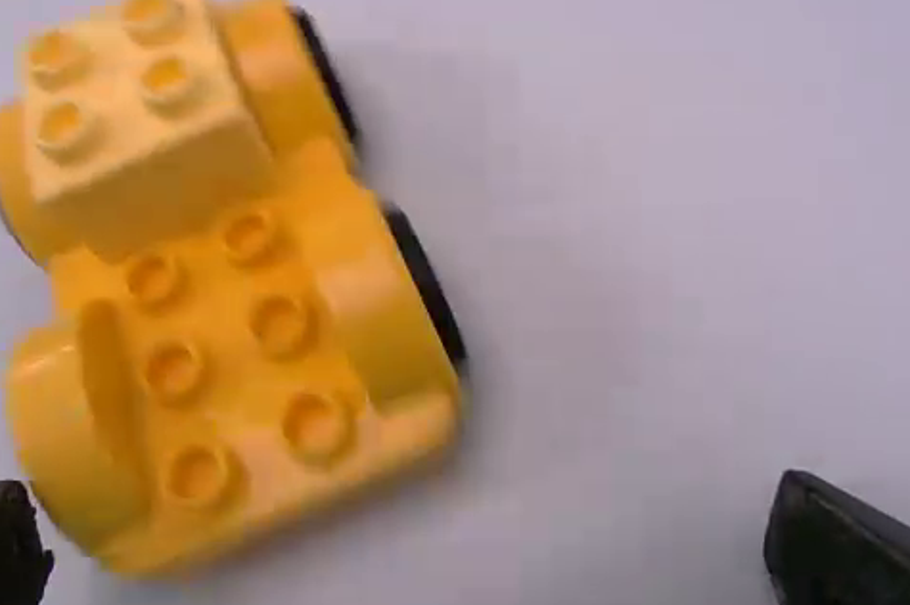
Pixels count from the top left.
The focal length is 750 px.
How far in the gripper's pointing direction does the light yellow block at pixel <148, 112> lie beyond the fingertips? about 36 mm
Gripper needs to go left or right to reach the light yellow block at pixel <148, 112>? left
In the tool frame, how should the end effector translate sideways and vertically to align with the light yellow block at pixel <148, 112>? left: 37 mm, up: 43 mm
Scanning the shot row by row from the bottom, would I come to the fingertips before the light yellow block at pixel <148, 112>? yes
